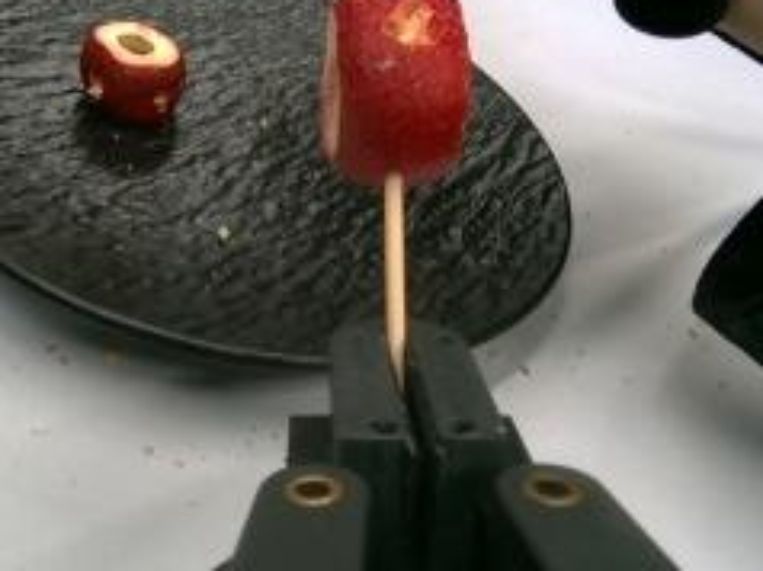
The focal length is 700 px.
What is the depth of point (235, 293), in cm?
17.3
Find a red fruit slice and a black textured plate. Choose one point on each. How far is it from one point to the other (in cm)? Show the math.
Red fruit slice: at (133, 72), depth ≈ 20.3 cm
Black textured plate: at (190, 229), depth ≈ 18.9 cm
Gap in the image plane ≈ 5.2 cm
Depth gap = 20.3 - 18.9 = 1.4 cm
Distance = √(gap in the image plane² + depth gap²) = √(5.2² + 1.4²) = 5.4 cm
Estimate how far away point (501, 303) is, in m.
0.187
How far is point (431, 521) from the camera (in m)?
0.077
